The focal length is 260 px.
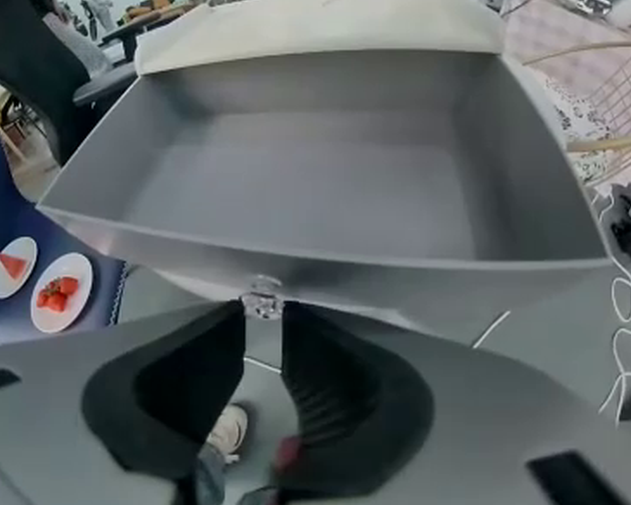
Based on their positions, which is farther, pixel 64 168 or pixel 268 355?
pixel 268 355

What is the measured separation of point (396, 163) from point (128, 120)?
177 millimetres

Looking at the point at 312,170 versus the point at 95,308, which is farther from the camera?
the point at 95,308

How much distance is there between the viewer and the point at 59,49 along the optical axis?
1.383ft

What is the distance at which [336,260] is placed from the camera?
8.8 centimetres

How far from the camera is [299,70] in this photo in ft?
0.462

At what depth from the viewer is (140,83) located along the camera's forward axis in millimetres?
130

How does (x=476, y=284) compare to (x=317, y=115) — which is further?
(x=317, y=115)

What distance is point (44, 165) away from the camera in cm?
137.5

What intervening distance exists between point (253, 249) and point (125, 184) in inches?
4.70

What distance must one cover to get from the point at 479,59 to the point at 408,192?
0.095 m

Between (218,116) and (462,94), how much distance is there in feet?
0.593

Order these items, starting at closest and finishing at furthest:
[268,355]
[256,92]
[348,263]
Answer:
[348,263] < [256,92] < [268,355]

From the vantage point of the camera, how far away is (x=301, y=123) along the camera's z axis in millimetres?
167

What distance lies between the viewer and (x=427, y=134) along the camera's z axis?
0.514 feet

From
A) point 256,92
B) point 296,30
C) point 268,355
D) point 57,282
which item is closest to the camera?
point 296,30

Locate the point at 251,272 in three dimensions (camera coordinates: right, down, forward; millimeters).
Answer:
(-26, 9, 107)

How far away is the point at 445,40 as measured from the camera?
10.7 centimetres

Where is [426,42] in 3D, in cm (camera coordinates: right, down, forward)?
(6.6, -10.8, 10.9)

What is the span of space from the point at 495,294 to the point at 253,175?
0.140 m

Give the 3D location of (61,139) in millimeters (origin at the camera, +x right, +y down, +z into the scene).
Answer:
(-651, -250, 434)

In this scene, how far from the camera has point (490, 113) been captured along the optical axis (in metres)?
0.125

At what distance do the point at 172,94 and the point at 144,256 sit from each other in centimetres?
13.3
